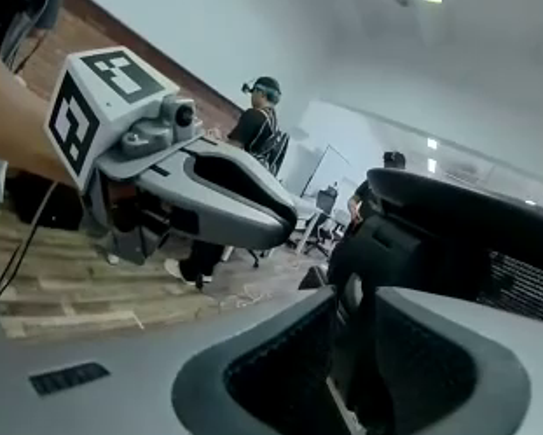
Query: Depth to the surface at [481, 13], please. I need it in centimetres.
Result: ~200.7 cm
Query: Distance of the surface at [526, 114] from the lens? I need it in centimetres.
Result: ~225.3 cm
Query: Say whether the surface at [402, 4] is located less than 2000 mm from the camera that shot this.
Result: nope
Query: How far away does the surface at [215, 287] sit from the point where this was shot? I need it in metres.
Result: ~2.977 m
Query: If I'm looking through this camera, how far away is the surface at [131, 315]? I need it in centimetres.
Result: ~206.8 cm
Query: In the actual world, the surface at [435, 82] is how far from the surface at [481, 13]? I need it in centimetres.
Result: ~122.1 cm
